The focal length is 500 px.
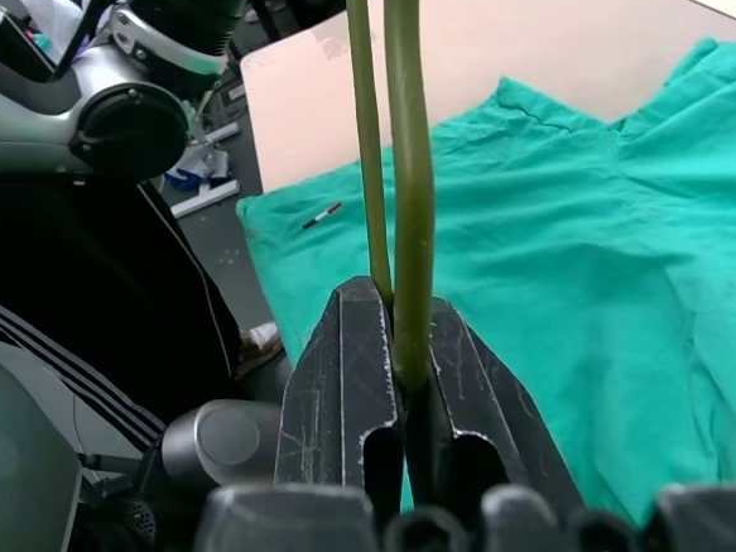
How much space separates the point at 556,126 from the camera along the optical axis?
14.19 inches

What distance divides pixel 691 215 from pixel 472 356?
26.9 centimetres

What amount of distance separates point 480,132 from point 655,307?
0.192 meters

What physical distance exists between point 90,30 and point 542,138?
0.303 meters

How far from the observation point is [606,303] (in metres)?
0.258

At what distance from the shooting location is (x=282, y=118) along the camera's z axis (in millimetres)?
511

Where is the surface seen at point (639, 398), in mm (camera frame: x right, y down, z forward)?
(119, 54, 225)

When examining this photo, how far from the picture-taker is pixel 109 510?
0.338 meters

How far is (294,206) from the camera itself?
1.309ft

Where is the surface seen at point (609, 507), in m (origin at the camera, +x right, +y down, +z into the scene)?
(0.099, 0.095, 0.209)

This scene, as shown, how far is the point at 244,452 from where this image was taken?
398mm

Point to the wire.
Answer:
[405, 167]

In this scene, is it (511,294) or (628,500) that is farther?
(511,294)

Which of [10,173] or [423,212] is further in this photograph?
[10,173]

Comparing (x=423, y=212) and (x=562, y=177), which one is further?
(x=562, y=177)

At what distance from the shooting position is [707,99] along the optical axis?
0.313m

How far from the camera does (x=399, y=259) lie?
6.4cm

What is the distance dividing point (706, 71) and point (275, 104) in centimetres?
38.2
